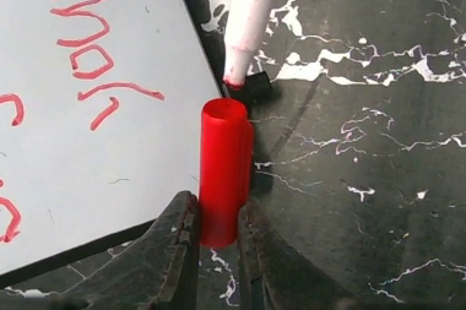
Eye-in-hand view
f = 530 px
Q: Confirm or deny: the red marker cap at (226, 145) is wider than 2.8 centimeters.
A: Nope.
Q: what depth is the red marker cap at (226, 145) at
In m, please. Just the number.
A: 0.13
